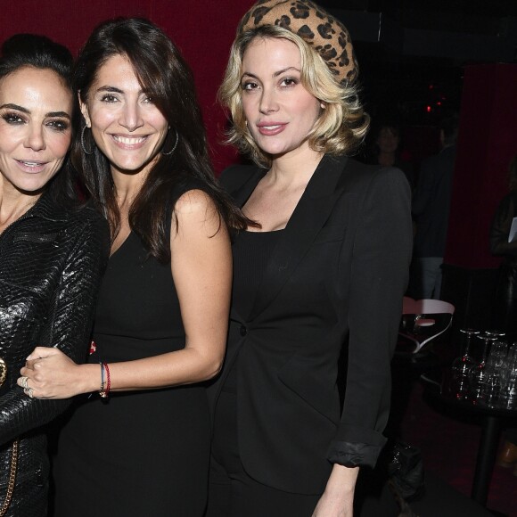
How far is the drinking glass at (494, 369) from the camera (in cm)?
353.1
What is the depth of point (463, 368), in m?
3.707
